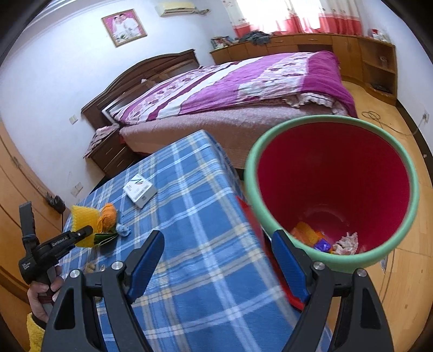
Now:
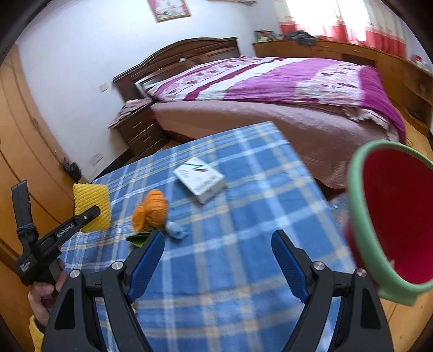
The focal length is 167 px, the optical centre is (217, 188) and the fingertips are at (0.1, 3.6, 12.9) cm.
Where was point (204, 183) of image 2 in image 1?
[140, 193]
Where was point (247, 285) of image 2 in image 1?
[163, 262]
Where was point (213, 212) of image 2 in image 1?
[147, 213]
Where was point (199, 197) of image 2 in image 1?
[137, 204]
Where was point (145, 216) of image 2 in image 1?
[102, 223]
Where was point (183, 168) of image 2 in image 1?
[129, 184]
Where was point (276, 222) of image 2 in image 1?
[187, 212]
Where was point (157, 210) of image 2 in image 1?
[107, 217]
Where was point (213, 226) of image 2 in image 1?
[146, 223]
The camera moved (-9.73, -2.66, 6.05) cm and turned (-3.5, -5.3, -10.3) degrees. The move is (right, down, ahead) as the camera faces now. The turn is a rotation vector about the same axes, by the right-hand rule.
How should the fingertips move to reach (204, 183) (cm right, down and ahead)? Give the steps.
Match in image 1: (140, 193)
Lens distortion: too large to triangulate
Depth by eye ≈ 24.2 cm
Right of the camera = (x − centre x) × depth ÷ focal length = (204 − 217) × 24.2 ÷ 167 = -1.9 cm
Down from the camera = (y − centre y) × depth ÷ focal length = (183 − 188) × 24.2 ÷ 167 = -0.7 cm
From the fingertips = (right, down, depth) − fingertips = (-1.9, -0.7, 24.2) − (0.1, 3.6, 12.9) = (-2.0, -4.3, 11.3) cm
Between the fingers? no
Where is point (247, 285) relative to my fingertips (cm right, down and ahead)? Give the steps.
Match in image 1: (163, 262)
Lens distortion: too large to triangulate
Depth by eye ≈ 14.7 cm
Right of the camera ≈ 3.1 cm
Down from the camera ≈ 9.9 cm
From the fingertips = (right, down, depth) − fingertips = (3.1, 9.9, 14.7) − (0.1, 3.6, 12.9) = (3.0, 6.3, 1.8) cm
Between the fingers? no
